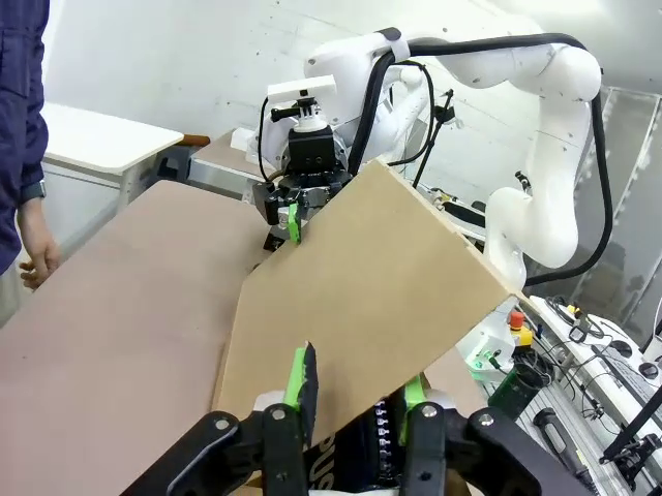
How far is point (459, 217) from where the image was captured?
1.818 m

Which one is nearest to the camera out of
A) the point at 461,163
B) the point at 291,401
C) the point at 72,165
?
the point at 291,401

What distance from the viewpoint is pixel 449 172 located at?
325.3cm

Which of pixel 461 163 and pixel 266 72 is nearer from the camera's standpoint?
pixel 266 72

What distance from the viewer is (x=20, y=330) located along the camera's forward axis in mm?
281

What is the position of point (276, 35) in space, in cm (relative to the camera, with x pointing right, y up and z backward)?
(-42.6, 170.0, -255.7)

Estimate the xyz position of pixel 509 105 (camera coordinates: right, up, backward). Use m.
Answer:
(1.653, 1.374, -3.024)

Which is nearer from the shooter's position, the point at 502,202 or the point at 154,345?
the point at 154,345

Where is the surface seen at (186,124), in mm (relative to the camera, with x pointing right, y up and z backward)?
(-1180, 1055, -2779)

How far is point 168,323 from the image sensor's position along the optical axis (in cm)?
39.3

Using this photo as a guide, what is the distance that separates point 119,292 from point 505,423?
0.433m

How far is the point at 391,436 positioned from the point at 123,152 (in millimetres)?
929

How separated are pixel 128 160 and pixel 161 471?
89.2 centimetres

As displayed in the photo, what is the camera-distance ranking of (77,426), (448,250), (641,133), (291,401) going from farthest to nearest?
(641,133), (77,426), (448,250), (291,401)

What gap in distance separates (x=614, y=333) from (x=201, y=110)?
303.4 cm

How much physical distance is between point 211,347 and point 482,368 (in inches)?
24.55

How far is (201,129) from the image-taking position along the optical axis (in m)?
2.816

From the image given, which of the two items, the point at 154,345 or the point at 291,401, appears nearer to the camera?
the point at 291,401

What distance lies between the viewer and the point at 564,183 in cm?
60.1

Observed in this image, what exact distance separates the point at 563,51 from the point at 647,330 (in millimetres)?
2412

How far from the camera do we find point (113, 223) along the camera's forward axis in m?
0.531

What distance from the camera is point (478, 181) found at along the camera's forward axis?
3317 mm

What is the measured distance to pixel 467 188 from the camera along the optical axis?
131.25 inches
